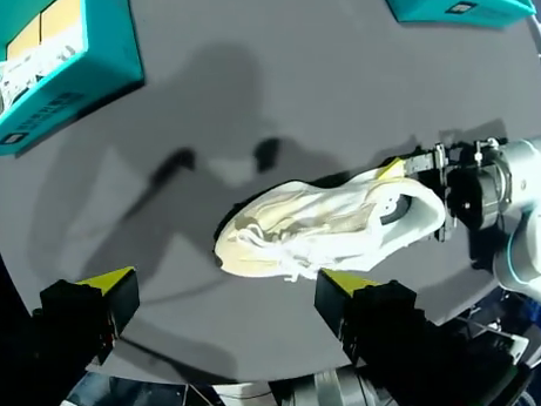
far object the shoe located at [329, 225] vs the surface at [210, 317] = the surface at [210, 317]
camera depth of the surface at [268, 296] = 38.3 cm
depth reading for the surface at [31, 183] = 32.6 cm
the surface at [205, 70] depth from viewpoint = 29.7 cm
